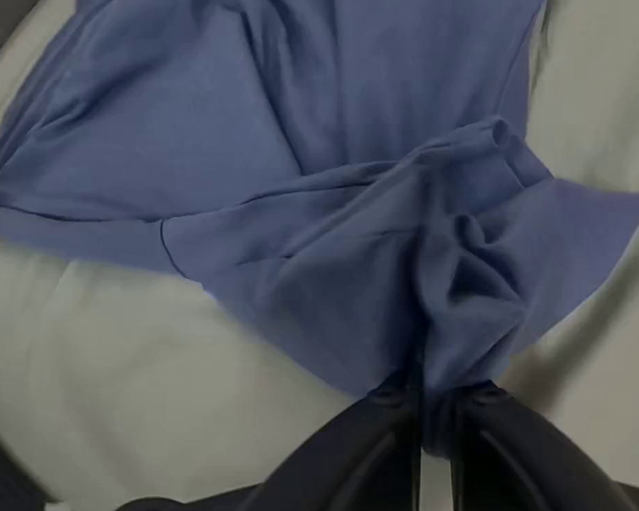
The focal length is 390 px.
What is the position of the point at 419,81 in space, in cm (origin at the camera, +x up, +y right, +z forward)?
(8.0, 4.3, 16.3)

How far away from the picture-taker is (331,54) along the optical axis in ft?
0.60

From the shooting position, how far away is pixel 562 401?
10.8 centimetres

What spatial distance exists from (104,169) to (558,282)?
243 millimetres

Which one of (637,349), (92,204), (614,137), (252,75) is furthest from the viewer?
(92,204)

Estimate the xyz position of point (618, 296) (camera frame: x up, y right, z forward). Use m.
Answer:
(-0.018, 0.104, 0.110)

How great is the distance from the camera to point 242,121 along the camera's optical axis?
0.19 metres

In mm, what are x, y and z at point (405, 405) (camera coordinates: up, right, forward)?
(-38, 19, 91)

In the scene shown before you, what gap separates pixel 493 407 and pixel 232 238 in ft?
0.40

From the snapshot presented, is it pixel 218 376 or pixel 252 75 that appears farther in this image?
pixel 252 75

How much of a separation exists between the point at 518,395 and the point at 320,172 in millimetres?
114

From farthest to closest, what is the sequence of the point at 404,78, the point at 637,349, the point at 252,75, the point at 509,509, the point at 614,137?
the point at 252,75 > the point at 404,78 > the point at 614,137 > the point at 637,349 > the point at 509,509

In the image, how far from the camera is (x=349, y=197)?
15.0 cm

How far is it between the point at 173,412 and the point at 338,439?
11.4 centimetres

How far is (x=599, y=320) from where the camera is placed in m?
0.11

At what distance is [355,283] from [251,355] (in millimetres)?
59

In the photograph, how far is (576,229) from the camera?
11.4 centimetres

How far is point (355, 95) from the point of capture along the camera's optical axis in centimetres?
16.8

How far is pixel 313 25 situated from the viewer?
0.19 meters

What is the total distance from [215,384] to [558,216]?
0.15 metres

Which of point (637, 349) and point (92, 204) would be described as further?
point (92, 204)

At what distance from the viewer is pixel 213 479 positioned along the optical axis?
148 mm

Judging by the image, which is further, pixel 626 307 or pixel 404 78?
pixel 404 78
